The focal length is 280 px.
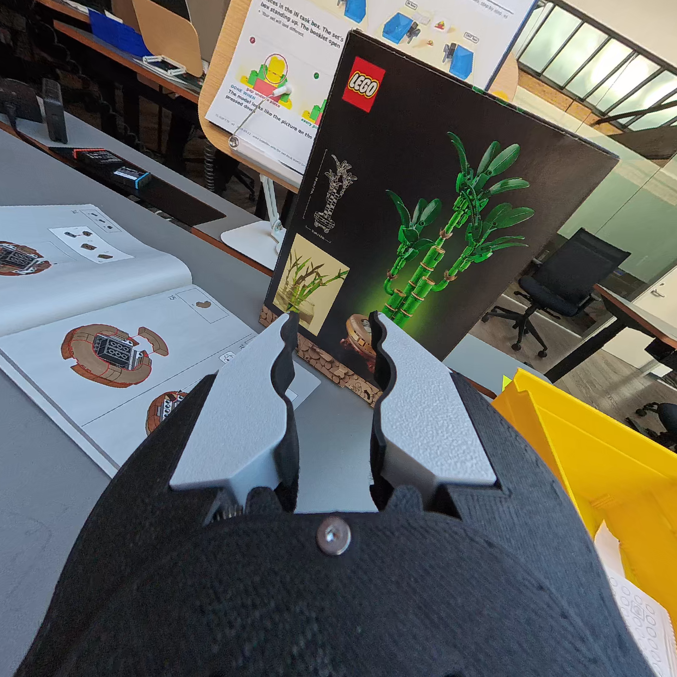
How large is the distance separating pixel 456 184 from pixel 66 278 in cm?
33.7

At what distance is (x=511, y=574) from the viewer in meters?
0.04

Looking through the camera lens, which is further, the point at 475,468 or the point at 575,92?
the point at 575,92

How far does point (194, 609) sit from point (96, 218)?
46.6cm

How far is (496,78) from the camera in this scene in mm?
312

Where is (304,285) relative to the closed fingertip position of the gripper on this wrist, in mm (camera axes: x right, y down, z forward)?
(-33, -41, 135)

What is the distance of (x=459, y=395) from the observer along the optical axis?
0.278 ft

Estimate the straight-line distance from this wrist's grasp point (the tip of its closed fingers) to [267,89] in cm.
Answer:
35.4

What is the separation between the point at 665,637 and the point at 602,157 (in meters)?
0.36

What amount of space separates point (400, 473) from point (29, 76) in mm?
3976

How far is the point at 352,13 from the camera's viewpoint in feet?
1.02

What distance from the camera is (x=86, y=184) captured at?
0.41 meters

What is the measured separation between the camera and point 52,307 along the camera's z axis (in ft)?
0.77

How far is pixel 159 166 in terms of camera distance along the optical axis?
55.5cm

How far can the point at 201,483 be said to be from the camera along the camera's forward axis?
6.2cm

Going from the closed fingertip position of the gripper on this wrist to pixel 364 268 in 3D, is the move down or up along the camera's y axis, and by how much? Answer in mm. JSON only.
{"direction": "up", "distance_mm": 49}

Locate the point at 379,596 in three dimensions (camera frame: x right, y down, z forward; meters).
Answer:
(0.006, 0.039, 0.043)

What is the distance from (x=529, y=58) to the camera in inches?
112.07

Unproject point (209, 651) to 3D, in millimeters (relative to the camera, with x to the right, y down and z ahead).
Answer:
(-17, 42, 38)

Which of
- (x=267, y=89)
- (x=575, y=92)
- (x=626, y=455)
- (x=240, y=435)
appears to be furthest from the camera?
(x=575, y=92)

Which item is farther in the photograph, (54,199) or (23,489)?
(54,199)

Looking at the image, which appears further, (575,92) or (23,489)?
(575,92)

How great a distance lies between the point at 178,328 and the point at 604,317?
499.8cm

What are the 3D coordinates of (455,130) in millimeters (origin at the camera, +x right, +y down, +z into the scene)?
(78, -138, 189)

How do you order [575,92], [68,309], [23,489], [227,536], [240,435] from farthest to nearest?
[575,92] > [68,309] > [23,489] > [240,435] > [227,536]

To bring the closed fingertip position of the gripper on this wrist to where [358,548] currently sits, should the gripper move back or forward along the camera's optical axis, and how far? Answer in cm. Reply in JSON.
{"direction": "back", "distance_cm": 10.4}

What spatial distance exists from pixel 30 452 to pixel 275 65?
0.44 m
